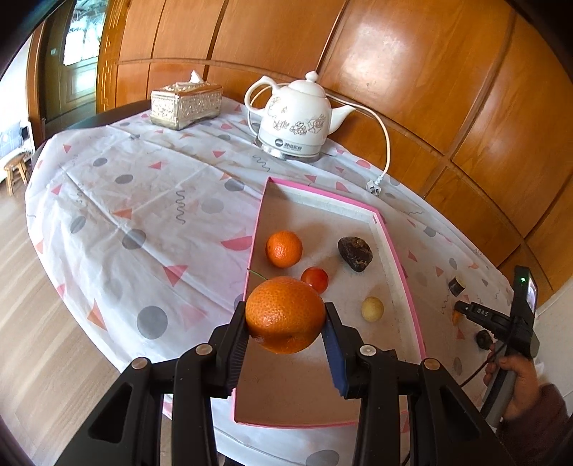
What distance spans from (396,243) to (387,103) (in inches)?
13.60

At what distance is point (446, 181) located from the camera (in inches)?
17.05

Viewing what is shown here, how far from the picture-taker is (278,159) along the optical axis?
41.3 centimetres

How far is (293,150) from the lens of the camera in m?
0.418

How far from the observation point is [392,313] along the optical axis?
0.787ft

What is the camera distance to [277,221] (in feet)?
0.935

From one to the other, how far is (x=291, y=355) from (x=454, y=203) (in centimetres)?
56.6

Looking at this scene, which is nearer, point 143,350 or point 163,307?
point 143,350

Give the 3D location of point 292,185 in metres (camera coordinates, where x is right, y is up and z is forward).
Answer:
(0.011, 0.094, 0.316)

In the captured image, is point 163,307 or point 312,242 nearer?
point 163,307

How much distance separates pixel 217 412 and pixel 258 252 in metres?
0.168

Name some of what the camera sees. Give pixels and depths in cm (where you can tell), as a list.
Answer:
- orange [285, 314]: 9.2 cm
- pink tray [401, 265]

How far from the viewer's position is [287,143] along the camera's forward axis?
40.8 centimetres

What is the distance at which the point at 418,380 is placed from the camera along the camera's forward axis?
2.26 inches

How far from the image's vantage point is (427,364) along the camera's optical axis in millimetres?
59

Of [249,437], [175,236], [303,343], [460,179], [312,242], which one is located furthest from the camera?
[460,179]

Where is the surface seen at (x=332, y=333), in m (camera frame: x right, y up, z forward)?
(0.020, -0.035, 0.086)

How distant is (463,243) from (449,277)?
190 mm
